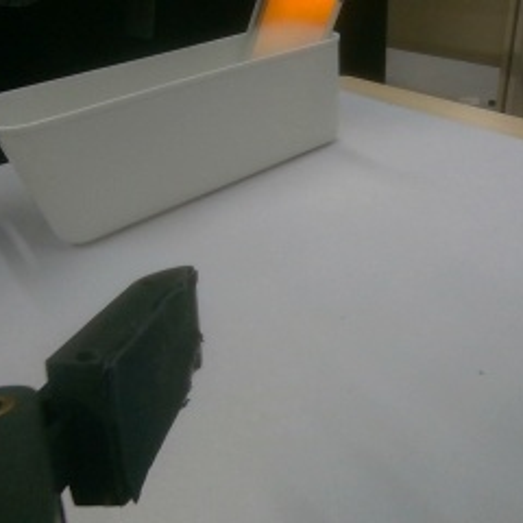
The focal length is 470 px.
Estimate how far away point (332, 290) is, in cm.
28.1
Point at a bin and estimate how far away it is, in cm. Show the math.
Pixel: (164, 136)
Edges: (21, 176), (337, 63)
Size in the image = sqrt((337 - 21)^2 + (176 - 63)^2) = 336 px
True size ≈ 25.3 cm
Distance = focal length * true size / size in the image = 470 * 25.3 / 336 = 35.4 cm
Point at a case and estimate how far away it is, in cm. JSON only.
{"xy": [295, 22], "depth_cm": 42.6}
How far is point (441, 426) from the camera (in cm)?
20.5
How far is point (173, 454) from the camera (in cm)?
20.4
